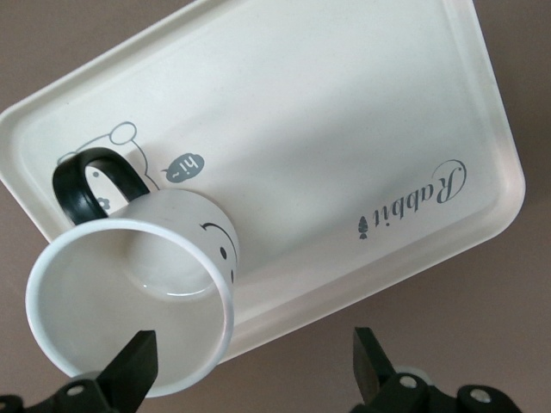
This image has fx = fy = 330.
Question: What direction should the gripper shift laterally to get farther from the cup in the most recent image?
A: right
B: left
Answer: A

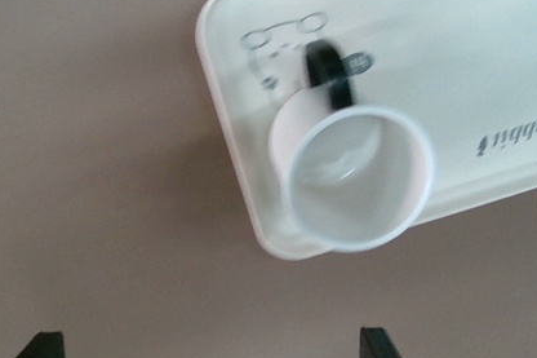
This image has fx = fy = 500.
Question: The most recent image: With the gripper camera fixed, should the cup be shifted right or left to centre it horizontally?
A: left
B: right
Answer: A

